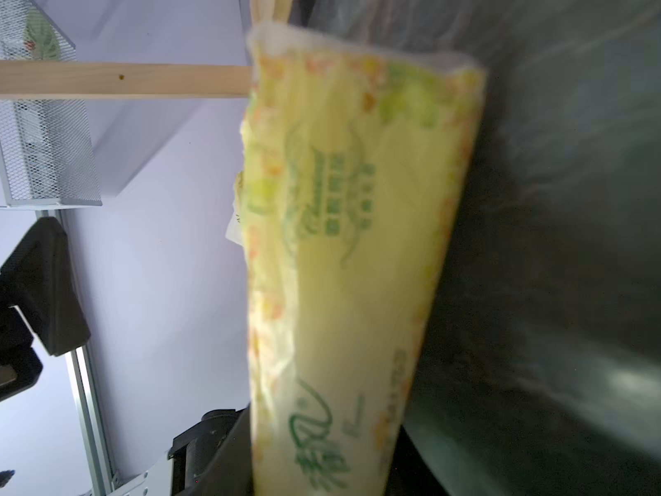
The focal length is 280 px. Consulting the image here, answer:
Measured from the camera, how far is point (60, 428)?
0.52 metres

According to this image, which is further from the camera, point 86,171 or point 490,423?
point 86,171

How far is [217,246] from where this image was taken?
57.7 cm

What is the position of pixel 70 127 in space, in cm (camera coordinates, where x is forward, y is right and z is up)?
(45.4, -45.5, 19.7)

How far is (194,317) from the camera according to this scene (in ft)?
1.91

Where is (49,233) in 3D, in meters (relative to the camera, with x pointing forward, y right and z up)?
(0.134, -0.144, 0.007)

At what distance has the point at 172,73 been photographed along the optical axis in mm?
185

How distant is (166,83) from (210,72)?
3.1 cm

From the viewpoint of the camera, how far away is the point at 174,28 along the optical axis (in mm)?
512

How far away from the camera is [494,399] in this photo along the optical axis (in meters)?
0.07

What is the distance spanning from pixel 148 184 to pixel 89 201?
10.1cm

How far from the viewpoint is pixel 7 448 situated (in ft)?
1.64

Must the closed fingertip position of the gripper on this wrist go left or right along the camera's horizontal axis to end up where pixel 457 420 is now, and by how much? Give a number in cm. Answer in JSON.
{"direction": "right", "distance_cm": 3.9}

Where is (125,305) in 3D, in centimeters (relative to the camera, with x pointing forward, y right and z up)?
(53.9, -41.4, -10.8)

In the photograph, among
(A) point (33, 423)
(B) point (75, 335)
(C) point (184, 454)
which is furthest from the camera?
(A) point (33, 423)

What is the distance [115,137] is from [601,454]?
687 millimetres

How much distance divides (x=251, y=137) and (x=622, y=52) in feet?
0.18

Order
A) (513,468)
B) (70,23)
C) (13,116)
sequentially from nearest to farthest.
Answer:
1. (513,468)
2. (13,116)
3. (70,23)

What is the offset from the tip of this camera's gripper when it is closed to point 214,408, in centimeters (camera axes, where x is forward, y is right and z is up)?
(52.8, -26.1, -29.0)

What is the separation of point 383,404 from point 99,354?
696mm

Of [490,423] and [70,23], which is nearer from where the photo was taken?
[490,423]

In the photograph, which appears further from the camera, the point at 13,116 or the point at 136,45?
the point at 136,45

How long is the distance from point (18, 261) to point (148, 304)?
465 mm

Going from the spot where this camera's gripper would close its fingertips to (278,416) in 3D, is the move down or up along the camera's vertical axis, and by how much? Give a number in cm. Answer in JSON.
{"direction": "up", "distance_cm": 1.7}

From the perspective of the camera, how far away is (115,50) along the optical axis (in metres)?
0.49

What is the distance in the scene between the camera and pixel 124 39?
1.613 feet

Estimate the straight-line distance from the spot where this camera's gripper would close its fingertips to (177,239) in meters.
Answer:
0.56
